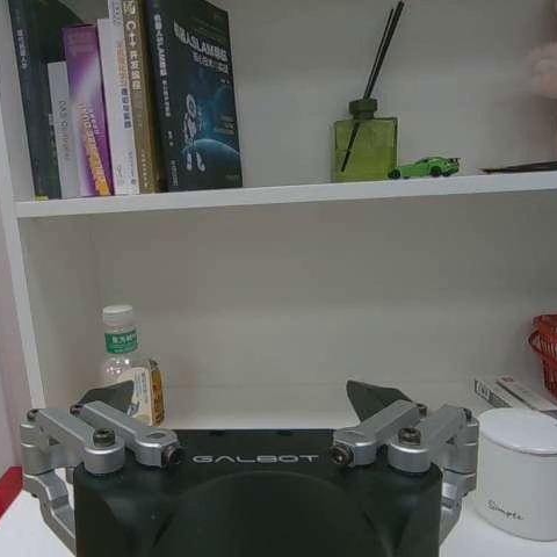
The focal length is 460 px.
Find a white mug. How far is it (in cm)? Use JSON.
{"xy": [529, 467], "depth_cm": 40.5}
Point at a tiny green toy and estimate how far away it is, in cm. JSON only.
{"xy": [433, 167], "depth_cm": 51.0}
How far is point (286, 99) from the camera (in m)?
0.666
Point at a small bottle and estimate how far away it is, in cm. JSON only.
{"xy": [369, 161], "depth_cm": 64.6}
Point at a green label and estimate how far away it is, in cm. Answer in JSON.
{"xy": [114, 339], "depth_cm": 51.2}
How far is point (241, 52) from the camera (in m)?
0.655
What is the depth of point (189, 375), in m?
0.772
